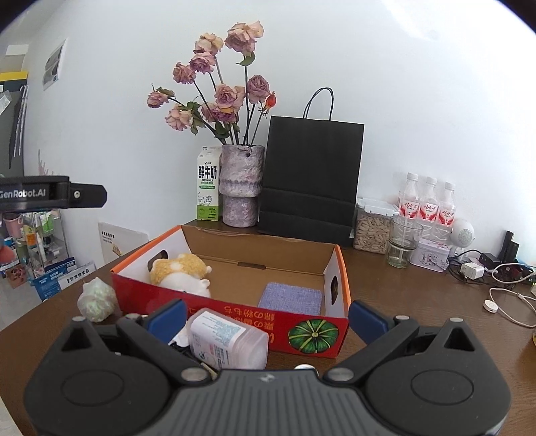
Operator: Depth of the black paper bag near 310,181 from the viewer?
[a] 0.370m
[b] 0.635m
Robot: b
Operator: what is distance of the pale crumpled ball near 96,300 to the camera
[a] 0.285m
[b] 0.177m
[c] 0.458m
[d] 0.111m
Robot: a
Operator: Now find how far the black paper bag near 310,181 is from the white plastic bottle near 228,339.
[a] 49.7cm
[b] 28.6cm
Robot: a
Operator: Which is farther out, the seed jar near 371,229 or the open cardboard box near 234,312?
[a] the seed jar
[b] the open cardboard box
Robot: a
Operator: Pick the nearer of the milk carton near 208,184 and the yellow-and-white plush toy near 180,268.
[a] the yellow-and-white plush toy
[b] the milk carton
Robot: a
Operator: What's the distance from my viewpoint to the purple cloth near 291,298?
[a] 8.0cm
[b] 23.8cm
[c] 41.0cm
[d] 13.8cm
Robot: c
